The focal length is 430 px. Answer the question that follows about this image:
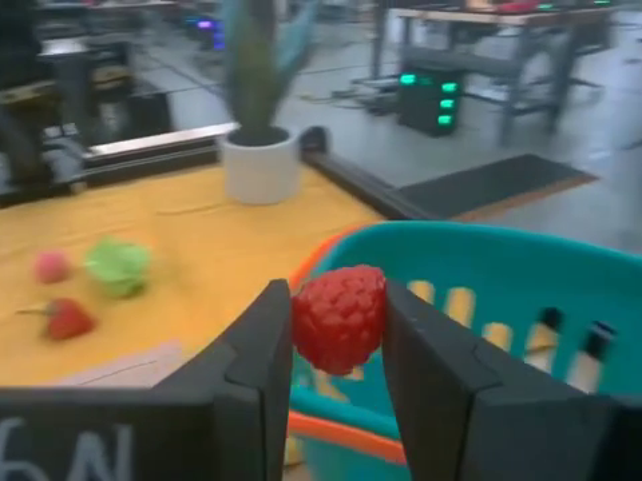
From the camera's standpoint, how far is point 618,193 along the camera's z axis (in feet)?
8.20

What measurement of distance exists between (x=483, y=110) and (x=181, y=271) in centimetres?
359.4

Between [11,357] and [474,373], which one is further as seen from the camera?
[11,357]

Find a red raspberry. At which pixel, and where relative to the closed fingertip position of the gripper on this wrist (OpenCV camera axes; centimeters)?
(339, 318), offset (0.2, -0.1, -1.3)

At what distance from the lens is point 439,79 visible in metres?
3.19

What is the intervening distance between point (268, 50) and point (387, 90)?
152.42 inches

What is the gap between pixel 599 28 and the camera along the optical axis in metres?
3.58

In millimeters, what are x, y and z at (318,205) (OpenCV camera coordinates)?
(-4, -43, 532)

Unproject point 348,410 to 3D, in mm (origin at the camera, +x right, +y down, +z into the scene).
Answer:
(10, 65, 167)

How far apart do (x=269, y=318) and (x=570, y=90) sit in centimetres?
443.0

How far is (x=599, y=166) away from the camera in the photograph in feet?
9.28

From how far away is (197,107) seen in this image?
11.295 feet

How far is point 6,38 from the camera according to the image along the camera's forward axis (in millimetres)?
310

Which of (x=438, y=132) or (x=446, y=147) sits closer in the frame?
(x=446, y=147)

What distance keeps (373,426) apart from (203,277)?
0.27 metres

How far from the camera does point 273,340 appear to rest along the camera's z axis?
0.248 feet

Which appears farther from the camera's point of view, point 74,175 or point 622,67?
point 622,67

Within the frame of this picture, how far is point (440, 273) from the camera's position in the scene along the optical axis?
0.29 m
